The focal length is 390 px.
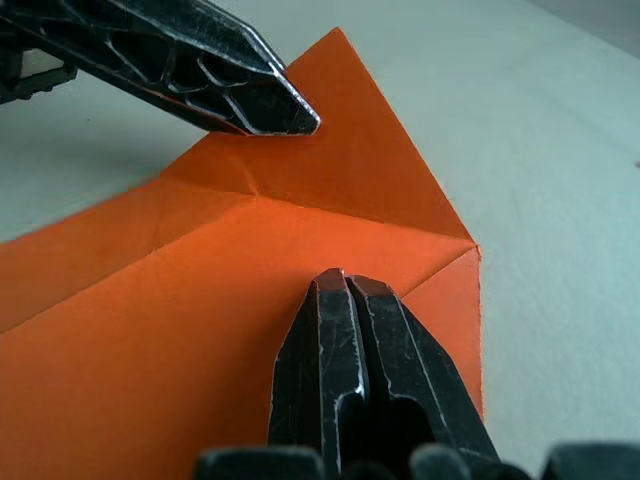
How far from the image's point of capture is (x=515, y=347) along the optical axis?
9.9 centimetres

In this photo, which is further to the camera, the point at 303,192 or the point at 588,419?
the point at 303,192

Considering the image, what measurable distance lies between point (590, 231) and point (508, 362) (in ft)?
0.174

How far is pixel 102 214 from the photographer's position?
120 mm

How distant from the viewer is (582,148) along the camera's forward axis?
0.455 feet

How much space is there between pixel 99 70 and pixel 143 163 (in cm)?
4.3

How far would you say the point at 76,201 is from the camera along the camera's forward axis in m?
0.123

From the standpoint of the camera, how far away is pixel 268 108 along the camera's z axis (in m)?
0.108

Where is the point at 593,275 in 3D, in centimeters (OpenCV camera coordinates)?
(7.8, 1.1, 11.0)

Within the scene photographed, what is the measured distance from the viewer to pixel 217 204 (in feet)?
0.385

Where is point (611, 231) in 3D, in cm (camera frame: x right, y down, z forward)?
(8.9, -0.2, 11.9)

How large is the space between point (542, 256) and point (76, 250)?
13.5 cm

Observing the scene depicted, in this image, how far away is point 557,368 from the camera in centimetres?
9.6

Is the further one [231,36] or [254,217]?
[254,217]

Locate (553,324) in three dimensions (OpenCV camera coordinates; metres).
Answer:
(0.061, 0.023, 0.102)

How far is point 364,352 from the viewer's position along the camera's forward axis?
67mm

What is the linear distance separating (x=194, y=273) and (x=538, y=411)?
0.092 metres

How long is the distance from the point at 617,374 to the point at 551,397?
0.019 meters

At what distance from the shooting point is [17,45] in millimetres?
94

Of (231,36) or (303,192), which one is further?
(303,192)
